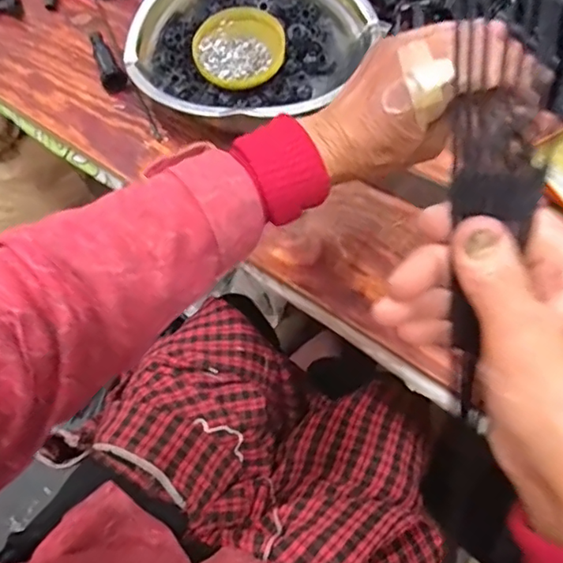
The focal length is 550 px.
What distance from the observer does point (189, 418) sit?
598 millimetres

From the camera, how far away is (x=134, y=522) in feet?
1.607

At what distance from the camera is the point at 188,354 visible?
0.644m

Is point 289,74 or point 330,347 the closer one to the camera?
point 289,74

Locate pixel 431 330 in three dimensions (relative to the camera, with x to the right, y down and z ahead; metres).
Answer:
(0.071, 0.023, 0.261)

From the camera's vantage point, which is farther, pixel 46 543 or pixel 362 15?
pixel 362 15

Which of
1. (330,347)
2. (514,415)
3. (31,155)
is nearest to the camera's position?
(514,415)

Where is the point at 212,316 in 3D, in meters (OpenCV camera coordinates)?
(-0.087, 0.044, 0.700)

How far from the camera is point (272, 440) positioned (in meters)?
0.690

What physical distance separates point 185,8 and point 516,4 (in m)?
0.326

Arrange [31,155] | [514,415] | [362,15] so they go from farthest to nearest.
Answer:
[31,155] > [362,15] > [514,415]

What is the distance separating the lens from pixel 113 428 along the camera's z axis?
59.3 centimetres

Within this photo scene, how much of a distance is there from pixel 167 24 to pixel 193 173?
10.56 inches

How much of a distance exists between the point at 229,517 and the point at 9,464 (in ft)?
1.050

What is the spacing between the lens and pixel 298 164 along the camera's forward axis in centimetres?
34.1

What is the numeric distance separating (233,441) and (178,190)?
368 mm

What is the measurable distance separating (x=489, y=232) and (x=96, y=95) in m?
0.448

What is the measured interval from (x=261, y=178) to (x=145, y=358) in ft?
1.260

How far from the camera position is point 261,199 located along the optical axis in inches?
13.52

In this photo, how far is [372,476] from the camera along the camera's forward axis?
0.600 meters

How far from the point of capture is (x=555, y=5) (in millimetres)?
551

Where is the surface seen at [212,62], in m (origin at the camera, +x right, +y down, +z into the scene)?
(-0.065, -0.205, 0.527)

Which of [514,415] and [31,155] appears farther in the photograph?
[31,155]
